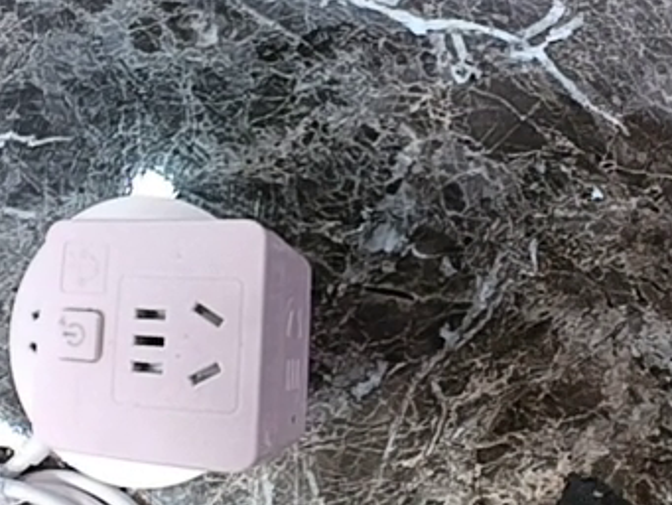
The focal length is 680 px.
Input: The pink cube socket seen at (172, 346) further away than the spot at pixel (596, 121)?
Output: nope
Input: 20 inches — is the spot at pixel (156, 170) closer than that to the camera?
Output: yep
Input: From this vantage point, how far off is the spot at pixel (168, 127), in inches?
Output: ~10.2 inches
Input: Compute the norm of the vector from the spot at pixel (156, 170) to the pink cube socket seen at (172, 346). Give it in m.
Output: ~0.121 meters
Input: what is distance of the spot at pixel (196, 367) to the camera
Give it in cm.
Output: ~15.1 centimeters
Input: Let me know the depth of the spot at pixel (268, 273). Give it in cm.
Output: ~15.6 centimeters
